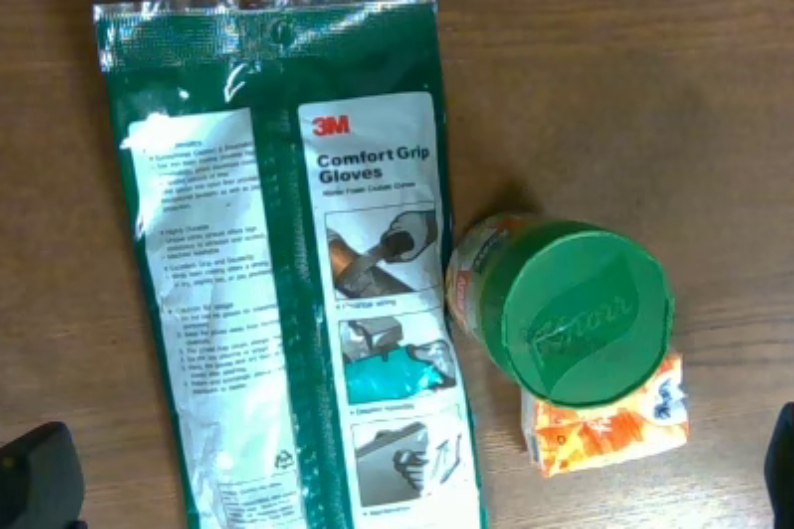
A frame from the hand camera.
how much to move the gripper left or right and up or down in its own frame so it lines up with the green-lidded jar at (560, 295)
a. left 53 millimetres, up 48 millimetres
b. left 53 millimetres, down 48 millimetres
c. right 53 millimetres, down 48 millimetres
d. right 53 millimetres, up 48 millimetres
c.

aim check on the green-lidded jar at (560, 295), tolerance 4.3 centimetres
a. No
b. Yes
a.

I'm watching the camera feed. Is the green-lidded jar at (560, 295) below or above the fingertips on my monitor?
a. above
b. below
a.

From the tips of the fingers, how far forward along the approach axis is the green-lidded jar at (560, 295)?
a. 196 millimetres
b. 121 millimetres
b.

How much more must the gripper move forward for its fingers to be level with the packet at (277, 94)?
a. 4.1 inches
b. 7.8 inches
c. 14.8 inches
b.

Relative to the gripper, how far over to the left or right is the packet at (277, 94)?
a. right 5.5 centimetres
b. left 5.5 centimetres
b.

